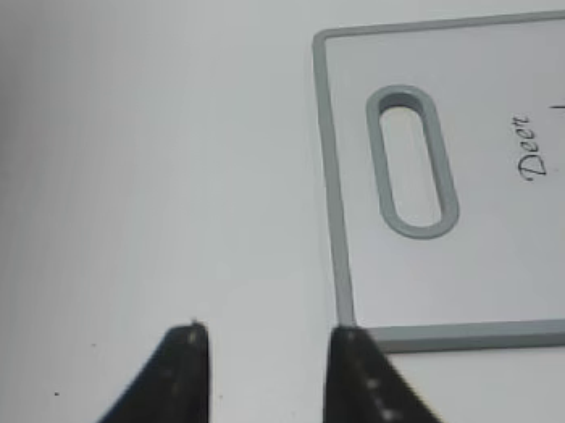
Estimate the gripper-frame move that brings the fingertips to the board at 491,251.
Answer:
115 mm to the right / 102 mm down / 258 mm forward.
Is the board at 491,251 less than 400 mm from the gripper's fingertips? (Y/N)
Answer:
Y.
